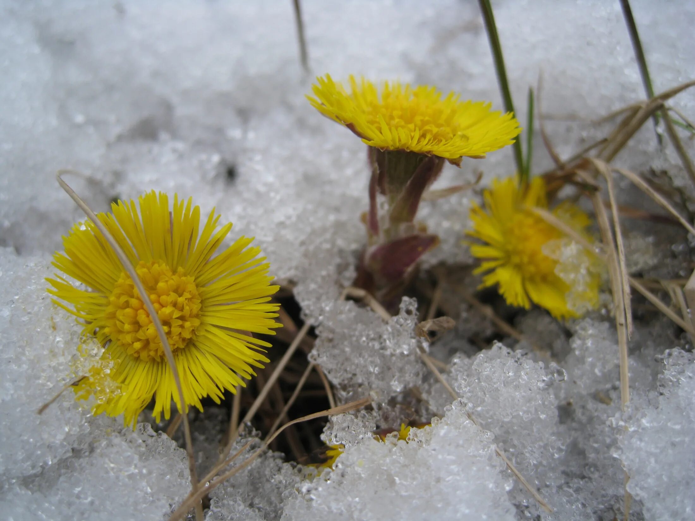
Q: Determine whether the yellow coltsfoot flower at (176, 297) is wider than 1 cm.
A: yes
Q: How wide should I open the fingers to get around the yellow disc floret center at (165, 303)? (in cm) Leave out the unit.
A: 1.2
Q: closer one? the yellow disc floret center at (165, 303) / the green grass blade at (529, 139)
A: yellow disc floret center
